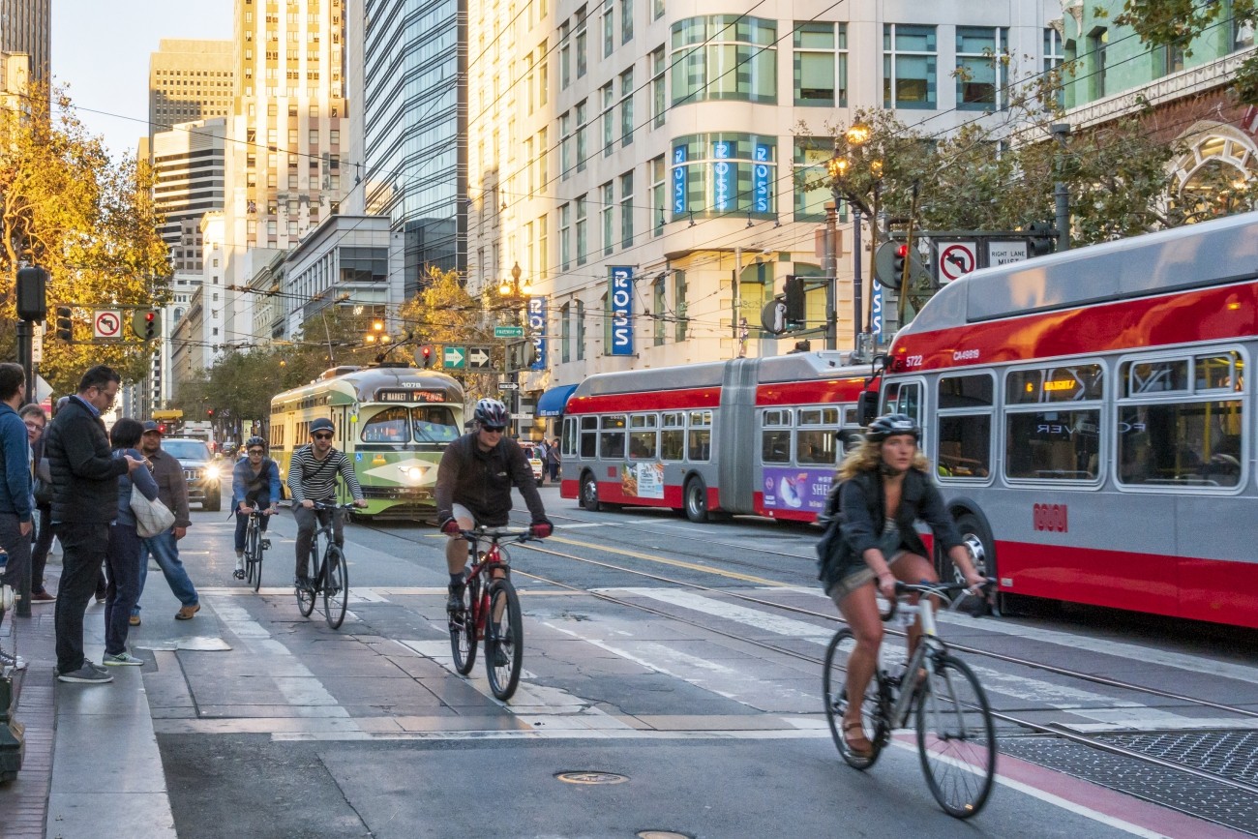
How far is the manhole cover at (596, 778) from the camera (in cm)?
736.3
